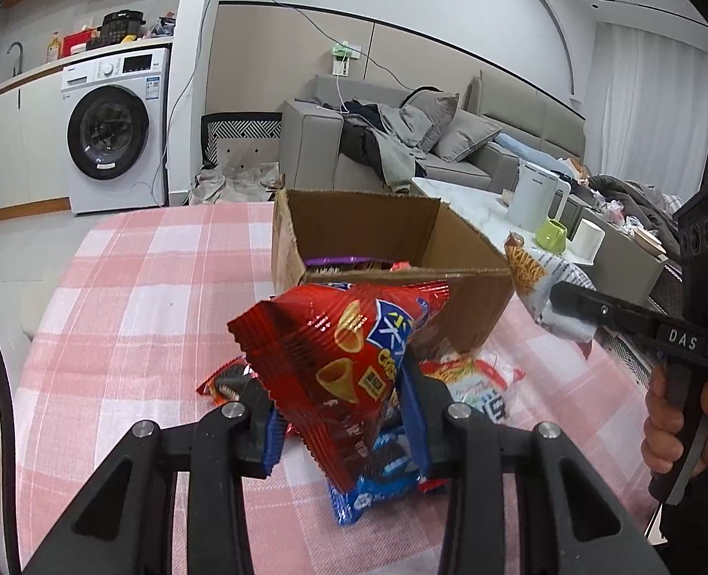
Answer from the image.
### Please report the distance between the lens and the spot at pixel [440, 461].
about 6.6 centimeters

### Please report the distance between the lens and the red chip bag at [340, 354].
about 8.0 centimeters

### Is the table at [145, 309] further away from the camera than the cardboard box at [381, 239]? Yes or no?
no

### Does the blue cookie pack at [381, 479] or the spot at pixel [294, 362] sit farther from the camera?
the blue cookie pack at [381, 479]

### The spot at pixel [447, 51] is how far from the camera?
about 199.5 centimeters

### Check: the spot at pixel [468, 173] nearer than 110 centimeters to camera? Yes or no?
no

